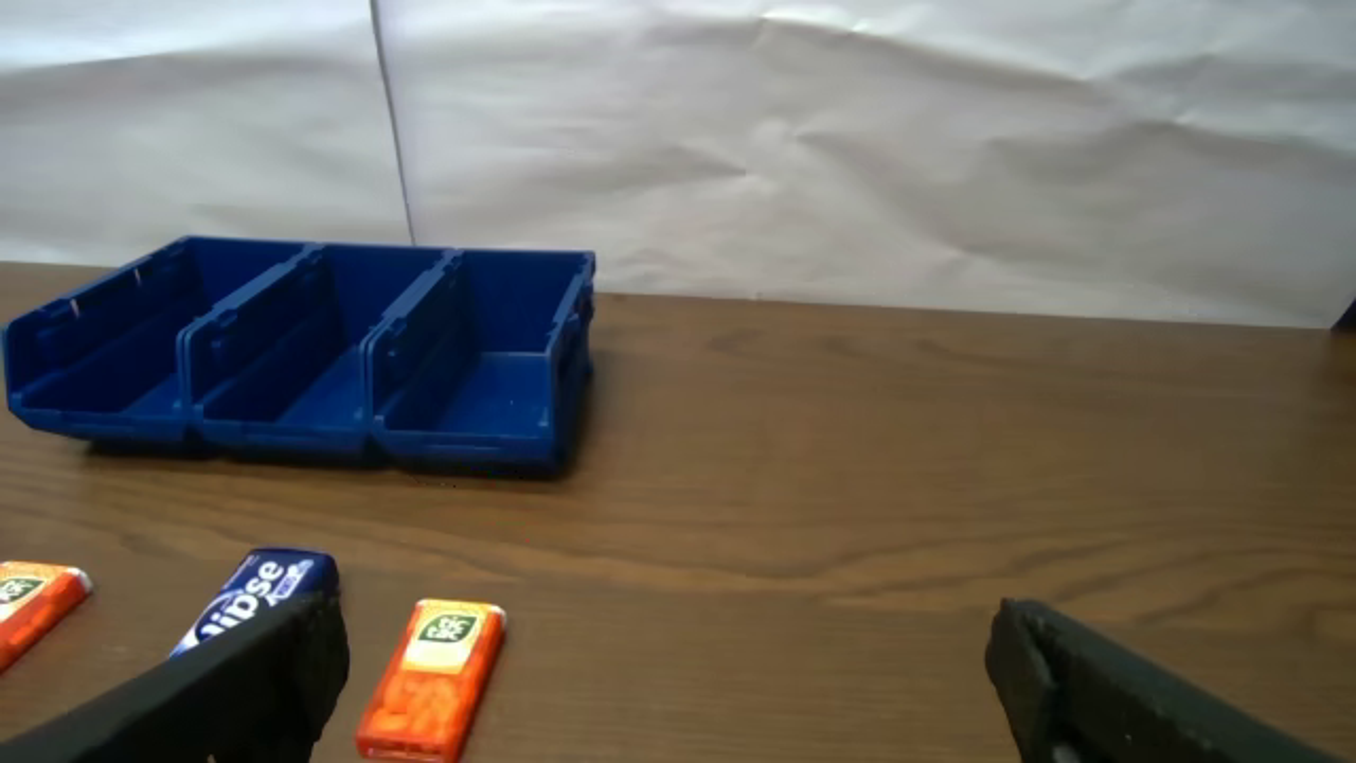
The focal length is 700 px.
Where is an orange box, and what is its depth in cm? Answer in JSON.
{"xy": [420, 708], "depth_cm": 25.2}
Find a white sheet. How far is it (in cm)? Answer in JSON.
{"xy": [195, 117], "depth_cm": 56.8}
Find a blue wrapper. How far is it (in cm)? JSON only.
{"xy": [280, 573], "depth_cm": 29.3}
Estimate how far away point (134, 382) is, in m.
0.433
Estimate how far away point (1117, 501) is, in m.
0.387
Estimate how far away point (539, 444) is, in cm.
36.2
